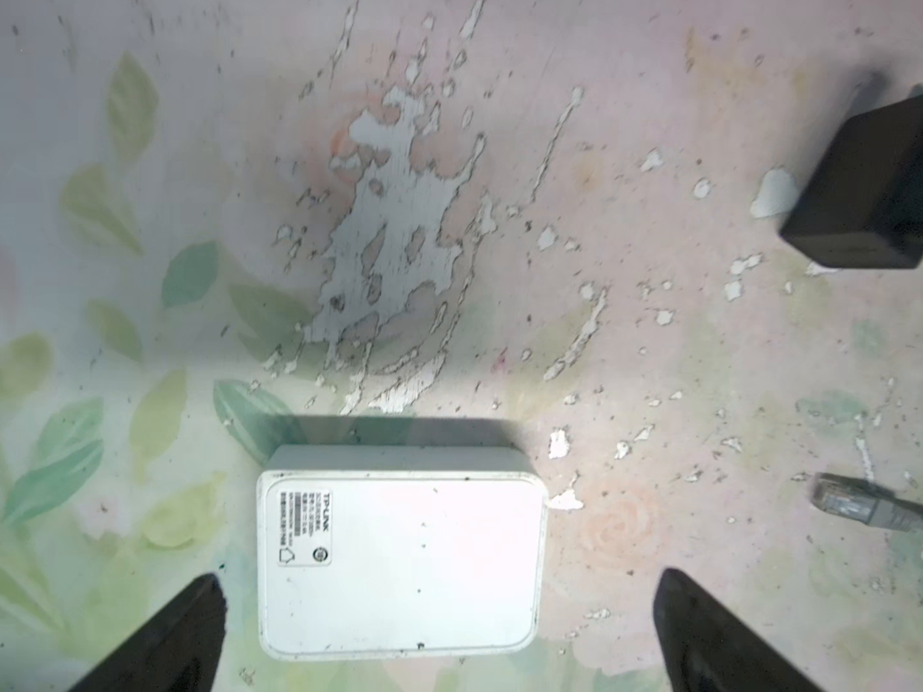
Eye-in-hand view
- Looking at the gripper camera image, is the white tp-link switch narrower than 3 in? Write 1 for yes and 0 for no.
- 0
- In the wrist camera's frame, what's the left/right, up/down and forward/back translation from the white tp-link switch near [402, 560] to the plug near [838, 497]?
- 7.4 in right, 0.4 in up and 1.2 in forward.
